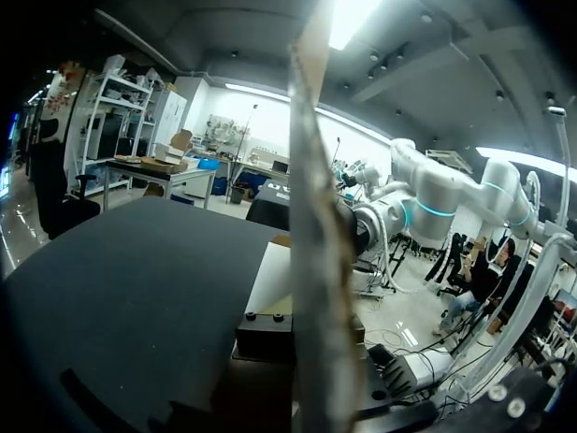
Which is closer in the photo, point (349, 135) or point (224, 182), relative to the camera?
point (224, 182)

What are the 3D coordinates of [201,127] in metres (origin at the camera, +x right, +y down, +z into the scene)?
(-2.145, -2.189, 4.138)

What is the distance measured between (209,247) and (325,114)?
4.996 m

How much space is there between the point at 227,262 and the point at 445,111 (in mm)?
4578

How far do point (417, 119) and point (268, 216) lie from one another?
15.735 ft

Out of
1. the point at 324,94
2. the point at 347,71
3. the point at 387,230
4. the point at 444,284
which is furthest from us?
the point at 324,94

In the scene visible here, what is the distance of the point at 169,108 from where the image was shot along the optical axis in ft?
9.094

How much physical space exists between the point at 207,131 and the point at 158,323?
489.8 centimetres

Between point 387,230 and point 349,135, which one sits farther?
point 349,135

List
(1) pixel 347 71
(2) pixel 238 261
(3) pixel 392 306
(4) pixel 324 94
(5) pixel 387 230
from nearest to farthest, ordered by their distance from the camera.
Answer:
(5) pixel 387 230
(2) pixel 238 261
(3) pixel 392 306
(1) pixel 347 71
(4) pixel 324 94

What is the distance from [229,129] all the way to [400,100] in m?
3.992

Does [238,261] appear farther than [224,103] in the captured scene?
No

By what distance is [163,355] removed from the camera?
0.517ft

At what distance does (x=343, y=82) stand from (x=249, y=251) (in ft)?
15.076

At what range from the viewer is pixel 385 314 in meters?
1.551

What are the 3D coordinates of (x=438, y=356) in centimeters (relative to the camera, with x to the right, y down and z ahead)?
(85.2, 80.0, 65.6)

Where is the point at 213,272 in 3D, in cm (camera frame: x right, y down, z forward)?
(-15.2, 11.1, 36.6)

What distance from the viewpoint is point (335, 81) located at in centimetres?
368.7

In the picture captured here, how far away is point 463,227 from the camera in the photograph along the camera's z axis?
155.35 inches

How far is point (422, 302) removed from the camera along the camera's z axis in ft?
6.202

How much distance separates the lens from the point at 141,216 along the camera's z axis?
47.0 centimetres

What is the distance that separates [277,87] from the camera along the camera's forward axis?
3677 millimetres

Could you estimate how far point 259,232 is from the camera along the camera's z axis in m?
0.648
